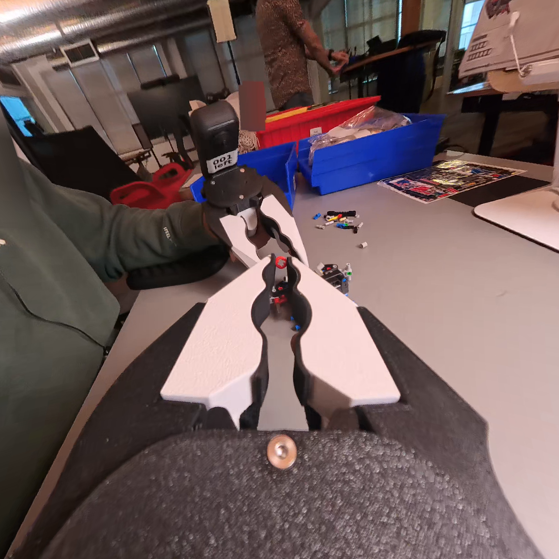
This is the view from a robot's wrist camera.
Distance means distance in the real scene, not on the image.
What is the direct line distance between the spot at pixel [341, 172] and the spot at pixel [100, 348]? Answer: 54.0 centimetres.
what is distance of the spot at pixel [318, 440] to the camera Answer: 5.1 centimetres.
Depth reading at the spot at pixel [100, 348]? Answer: 29.8 centimetres.
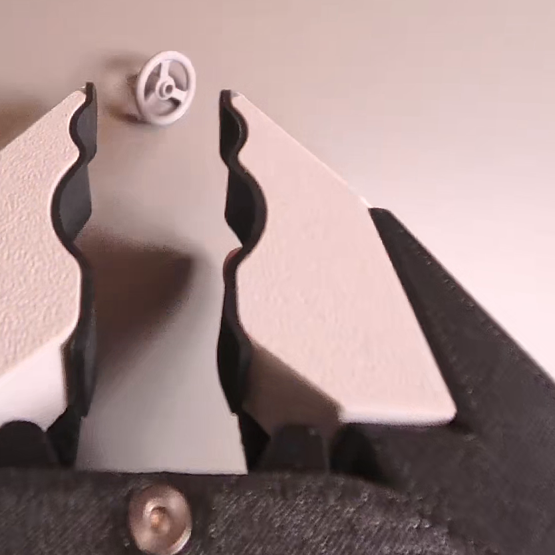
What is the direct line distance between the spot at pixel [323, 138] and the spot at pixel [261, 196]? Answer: 9.4 centimetres.
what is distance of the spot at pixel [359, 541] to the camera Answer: 5.8 centimetres.
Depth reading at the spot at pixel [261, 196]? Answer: 9.7 centimetres.
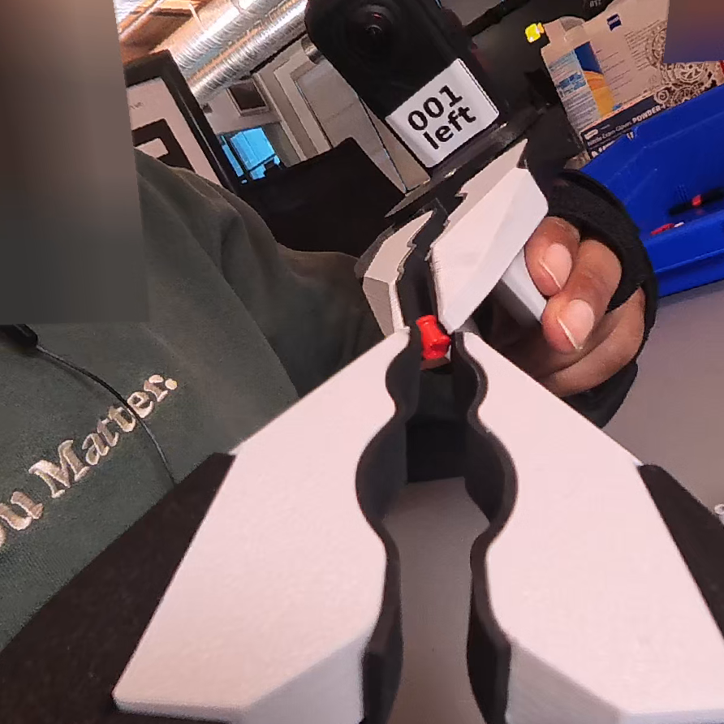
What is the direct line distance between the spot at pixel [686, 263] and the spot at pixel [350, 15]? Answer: 31.2 centimetres.
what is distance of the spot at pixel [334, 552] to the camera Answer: 8.0 centimetres.
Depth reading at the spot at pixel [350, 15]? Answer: 25.4 centimetres.
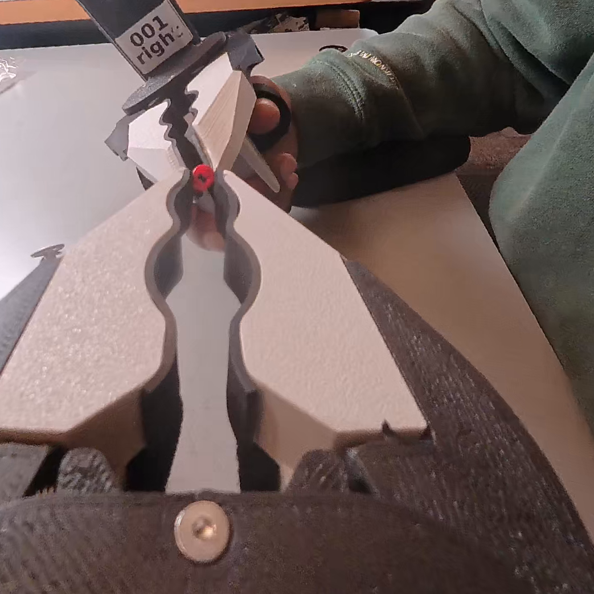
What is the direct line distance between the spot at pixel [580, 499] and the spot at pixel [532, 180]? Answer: 16.8 centimetres.
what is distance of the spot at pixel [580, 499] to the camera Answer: 23.5 centimetres.
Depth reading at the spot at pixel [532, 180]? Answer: 30.0 centimetres.
